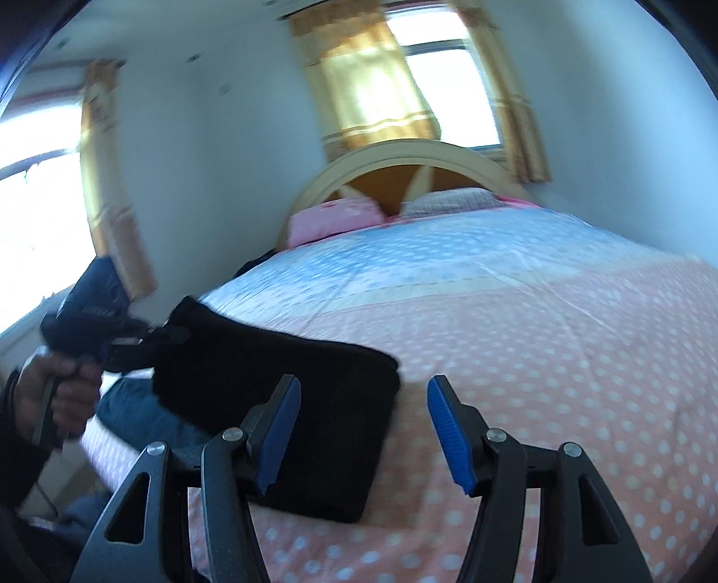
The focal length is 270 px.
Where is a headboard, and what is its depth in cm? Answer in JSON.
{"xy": [395, 171], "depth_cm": 166.5}
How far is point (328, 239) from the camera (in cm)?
147.1
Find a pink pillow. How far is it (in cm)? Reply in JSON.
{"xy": [342, 215], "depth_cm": 146.7}
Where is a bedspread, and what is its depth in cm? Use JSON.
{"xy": [577, 332], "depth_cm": 25.0}
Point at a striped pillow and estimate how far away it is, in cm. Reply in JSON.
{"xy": [460, 199], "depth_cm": 139.1}
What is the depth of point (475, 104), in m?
1.451
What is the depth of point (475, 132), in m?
1.553
